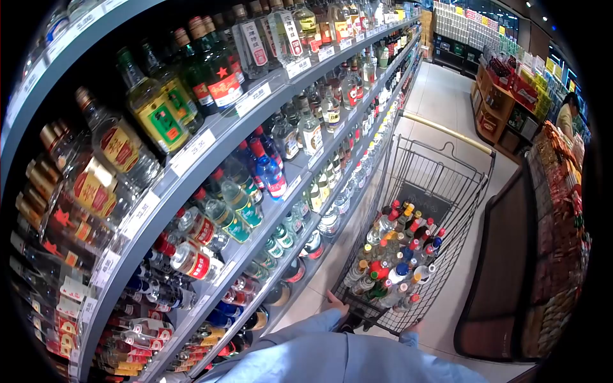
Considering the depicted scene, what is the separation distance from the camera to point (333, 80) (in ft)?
2.651

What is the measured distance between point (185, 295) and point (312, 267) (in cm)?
83.6

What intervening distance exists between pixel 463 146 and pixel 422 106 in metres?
0.739

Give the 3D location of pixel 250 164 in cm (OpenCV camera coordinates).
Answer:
(-14.4, -7.9, 60.4)

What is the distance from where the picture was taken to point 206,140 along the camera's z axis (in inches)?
13.49

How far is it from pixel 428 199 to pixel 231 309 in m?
1.022

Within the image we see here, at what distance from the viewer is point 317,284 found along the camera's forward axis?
123.0cm

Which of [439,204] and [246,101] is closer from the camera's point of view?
[246,101]

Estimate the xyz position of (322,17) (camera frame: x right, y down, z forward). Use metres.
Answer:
(0.098, -0.646, 0.521)

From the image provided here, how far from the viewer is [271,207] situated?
0.653 metres

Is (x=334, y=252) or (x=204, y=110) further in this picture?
(x=334, y=252)

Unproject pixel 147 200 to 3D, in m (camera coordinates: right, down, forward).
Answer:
(-0.267, 0.021, 0.280)

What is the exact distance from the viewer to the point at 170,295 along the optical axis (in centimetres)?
41.5

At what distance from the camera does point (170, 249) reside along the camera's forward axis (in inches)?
14.97

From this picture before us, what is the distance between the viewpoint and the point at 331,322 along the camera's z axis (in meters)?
0.462

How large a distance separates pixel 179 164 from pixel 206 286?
0.439 m

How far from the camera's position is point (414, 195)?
785mm

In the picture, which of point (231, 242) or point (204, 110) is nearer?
point (204, 110)

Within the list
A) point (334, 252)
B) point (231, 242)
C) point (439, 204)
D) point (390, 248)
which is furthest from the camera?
point (334, 252)

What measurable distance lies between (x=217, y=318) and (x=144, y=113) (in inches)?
32.72

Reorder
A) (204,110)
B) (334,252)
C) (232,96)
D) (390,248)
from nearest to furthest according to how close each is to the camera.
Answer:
(232,96) → (204,110) → (390,248) → (334,252)

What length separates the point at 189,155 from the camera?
1.058 ft

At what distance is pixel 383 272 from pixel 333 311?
0.299 meters
